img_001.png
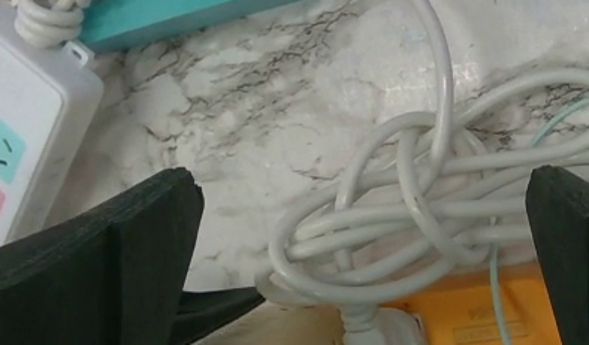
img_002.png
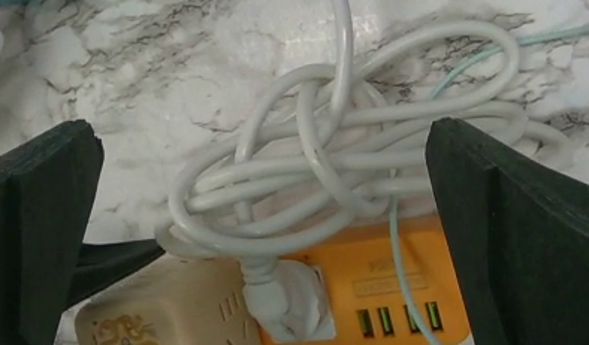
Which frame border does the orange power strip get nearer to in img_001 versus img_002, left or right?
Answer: Right.
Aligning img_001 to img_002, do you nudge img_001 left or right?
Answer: Left.
